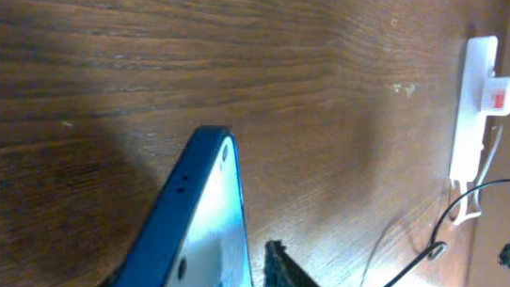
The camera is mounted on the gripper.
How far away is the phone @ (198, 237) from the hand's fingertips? ~3.0 cm
